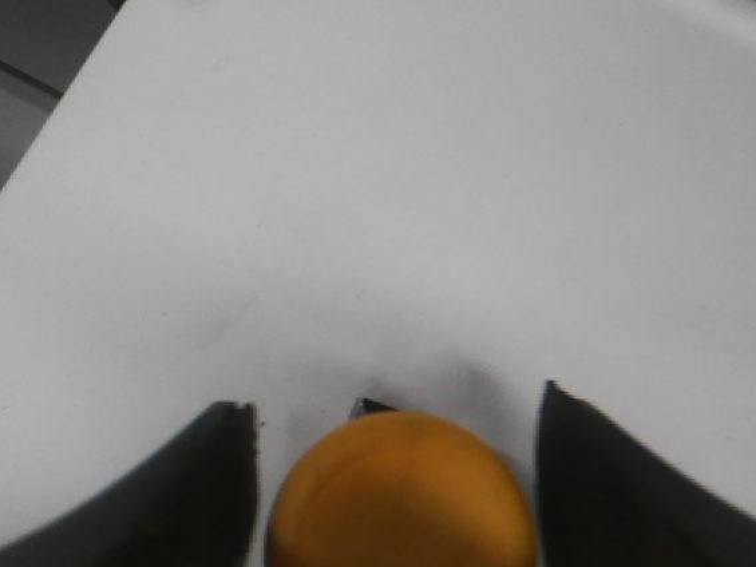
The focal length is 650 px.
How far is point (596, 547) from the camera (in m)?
0.095
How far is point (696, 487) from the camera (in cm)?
8.6
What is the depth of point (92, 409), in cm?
16.5
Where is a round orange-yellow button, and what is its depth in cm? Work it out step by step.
Position in the image: (398, 524)
Edge pixels: (269, 520), (533, 520)
Apparent span = 533 - 269 = 264 px
Physical span ≈ 3.8 cm
Depth = focal length * physical span / apparent span = 650 * 3.8 / 264 = 9.4 cm
